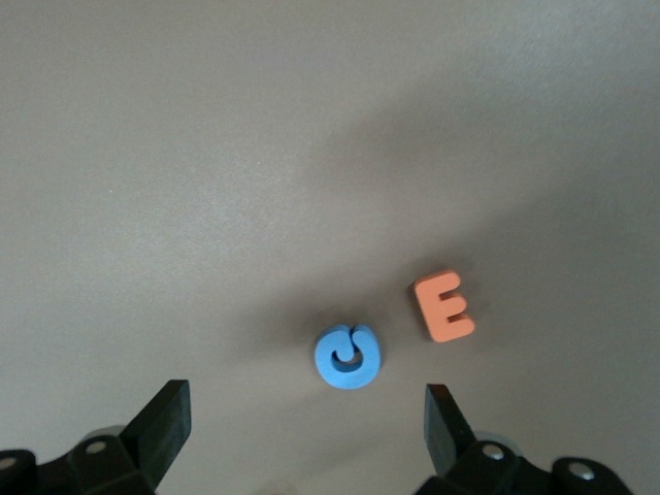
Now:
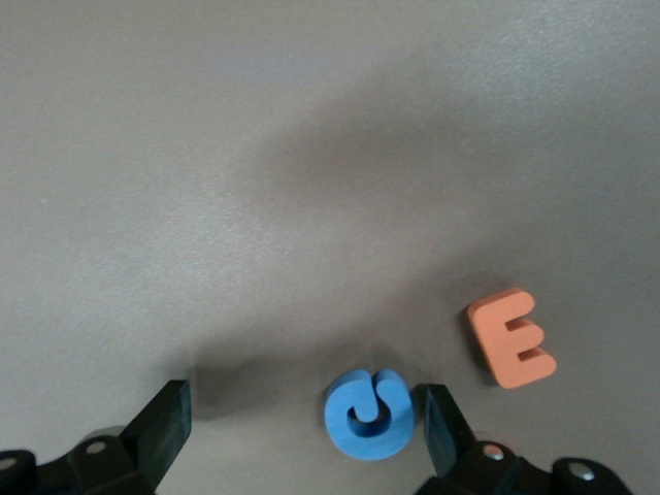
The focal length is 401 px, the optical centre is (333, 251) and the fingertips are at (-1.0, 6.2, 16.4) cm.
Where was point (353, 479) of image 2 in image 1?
[335, 403]
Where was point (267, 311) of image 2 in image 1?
[270, 278]
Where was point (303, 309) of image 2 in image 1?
[296, 278]
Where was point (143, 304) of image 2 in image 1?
[179, 269]
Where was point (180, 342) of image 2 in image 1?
[205, 298]
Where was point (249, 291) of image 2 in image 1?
[256, 263]
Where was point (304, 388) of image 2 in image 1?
[300, 335]
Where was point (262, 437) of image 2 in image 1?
[266, 371]
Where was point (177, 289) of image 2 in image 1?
[205, 259]
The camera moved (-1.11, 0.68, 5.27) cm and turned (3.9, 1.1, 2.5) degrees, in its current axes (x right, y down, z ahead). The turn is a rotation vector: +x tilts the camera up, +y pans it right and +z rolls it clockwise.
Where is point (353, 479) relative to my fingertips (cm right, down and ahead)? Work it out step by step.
In image 1: (335, 403)
Lens distortion: small
Without the rotation = (335, 403) rotated by (-3.9, -1.1, -2.5) degrees = (335, 435)
Shift in y = 435 - 479 = -44 px
Pixels from centre = 435 - 251 = 184 px
Depth = (focal length * move down - pixels from centre * move ahead) / shift = (401 * 0.68 - 184 * 5.27) / (-44) = (272.68 - 969.68) / (-44) = -697 / (-44) = 15.8 cm
Right of the camera = (x - centre x) * depth / focal length = (353 - 333) * 15.8 / 401 = 0.8 cm
Down from the camera = (y - centre y) * depth / focal length = (479 - 251) * 15.8 / 401 = 9.0 cm
Offset = (right, down, depth) - fingertips = (0.8, 9.0, 15.8) - (-1.0, 6.2, 16.4) = (1.8, 2.8, -0.6) cm
Between the fingers? no
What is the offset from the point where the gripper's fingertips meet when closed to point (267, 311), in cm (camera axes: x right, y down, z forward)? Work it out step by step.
In image 1: (270, 278)
Lens distortion: small
Without the rotation = (270, 278) rotated by (-3.9, -1.1, -2.5) degrees = (263, 309)
Shift in x = 263 - 267 = -4 px, too small to triangulate
Depth ≈ 14.6 cm
Right of the camera = (x - centre x) * depth / focal length = (267 - 333) * 14.6 / 401 = -2.4 cm
Down from the camera = (y - centre y) * depth / focal length = (311 - 251) * 14.6 / 401 = 2.2 cm
Offset = (right, down, depth) - fingertips = (-2.4, 2.2, 14.6) - (-1.0, 6.2, 16.4) = (-1.4, -4.0, -1.8) cm
Between the fingers? no
